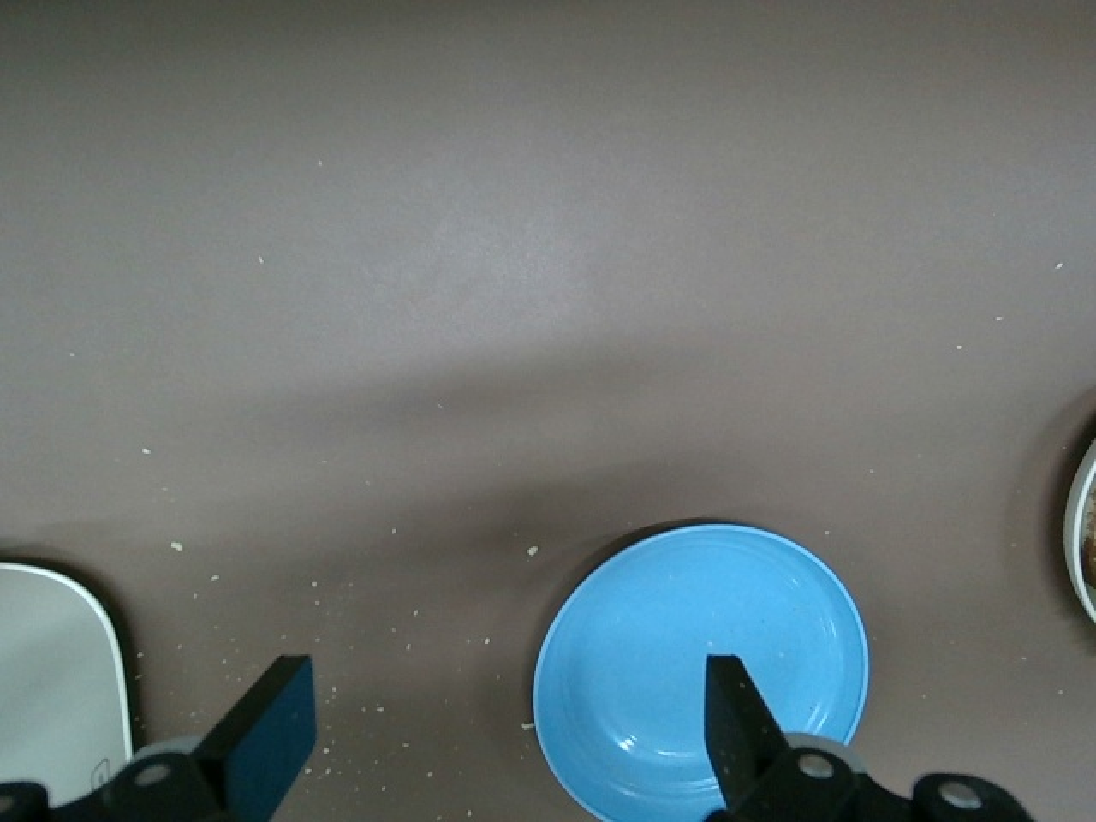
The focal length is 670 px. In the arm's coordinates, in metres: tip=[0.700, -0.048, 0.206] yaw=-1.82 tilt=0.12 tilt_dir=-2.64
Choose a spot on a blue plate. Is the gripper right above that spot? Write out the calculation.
Blue plate: at (694, 591)
Where the gripper would land: (504, 461)
Offset right in the image ≈ 0.109 m
Offset up in the image ≈ -0.081 m
Image right, in the arm's axes = (cos(yaw), sin(yaw)) = (cos(-1.82), sin(-1.82)) = (-0.247, -0.969)
Image up, in the arm's axes = (-sin(yaw), cos(yaw)) = (0.969, -0.247)
Move = offset right × image right + offset up × image up = 0.109 × (-0.247, -0.969) + (-0.081) × (0.969, -0.247) = (-0.105, -0.086) m
Target = tip + move = (0.700, -0.048) + (-0.105, -0.086) = (0.595, -0.134) m
Distance to move = √((-0.105)² + (-0.086)²) = 0.136 m
Lined up (within 0.02 m)? 0.136 ≥ 0.02, so no
